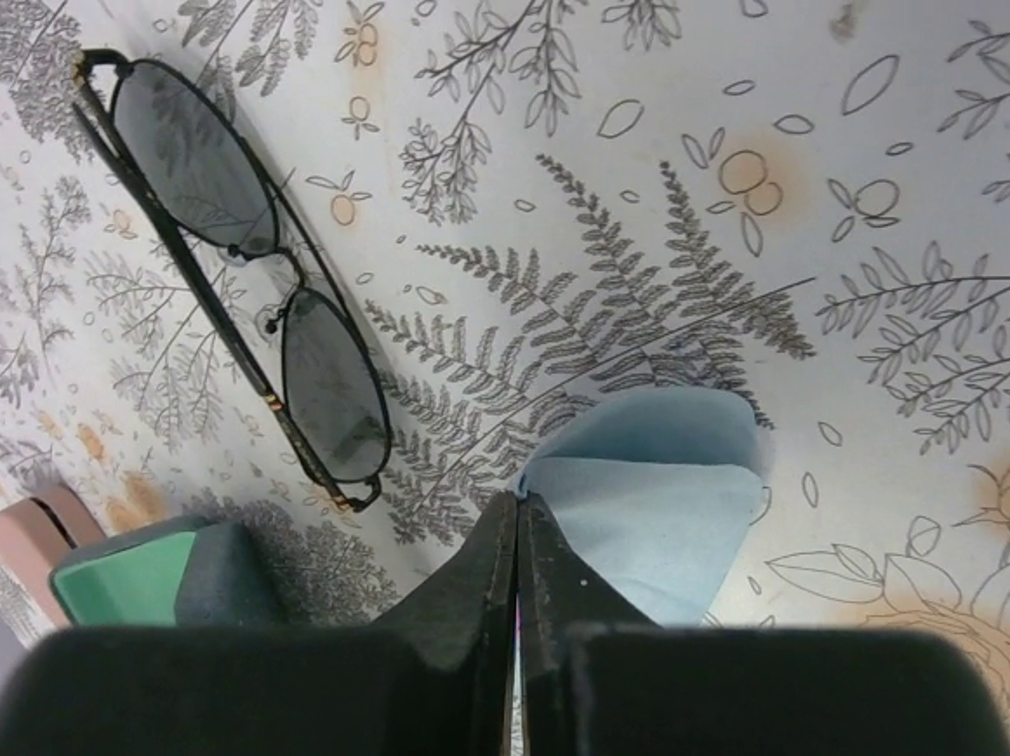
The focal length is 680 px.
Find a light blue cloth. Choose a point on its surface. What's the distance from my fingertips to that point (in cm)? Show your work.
Where the fingertips would meet: pixel (515, 513), depth ~ 14.9 cm
Light blue cloth: pixel (649, 482), depth ~ 16.6 cm
Ahead = object depth - fingertip depth = 16.6 - 14.9 = 1.7 cm
Right of the fingertips ~ 3.3 cm
Down from the fingertips ~ -0.5 cm
Total distance = sqrt(ahead**2 + right**2 + down**2) = sqrt(1.7**2 + 3.3**2 + (-0.5)**2) = 3.7 cm
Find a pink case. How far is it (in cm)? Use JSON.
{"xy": [39, 529], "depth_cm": 36.0}
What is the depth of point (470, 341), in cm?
18.3
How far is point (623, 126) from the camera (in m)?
0.137
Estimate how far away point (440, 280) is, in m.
0.178
